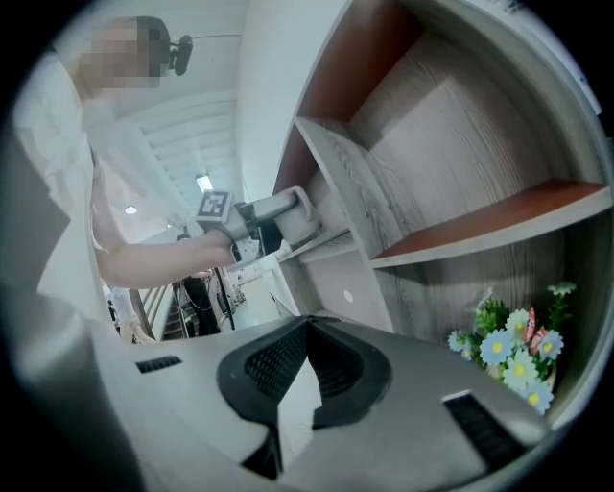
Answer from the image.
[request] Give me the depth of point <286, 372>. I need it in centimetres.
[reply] 7.3cm
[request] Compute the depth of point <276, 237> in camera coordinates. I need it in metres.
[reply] 0.295m
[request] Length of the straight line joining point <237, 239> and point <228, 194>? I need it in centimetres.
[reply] 7.7cm
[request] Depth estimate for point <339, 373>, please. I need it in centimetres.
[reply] 6.6cm
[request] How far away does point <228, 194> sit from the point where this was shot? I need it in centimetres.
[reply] 21.7cm
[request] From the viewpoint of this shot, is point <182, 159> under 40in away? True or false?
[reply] False
